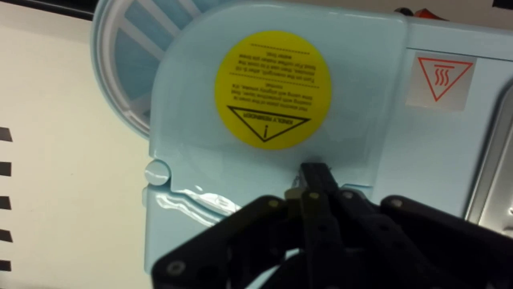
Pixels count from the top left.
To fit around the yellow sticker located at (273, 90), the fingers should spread 2.5 inches.
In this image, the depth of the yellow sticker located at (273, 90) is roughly 6.4 inches.
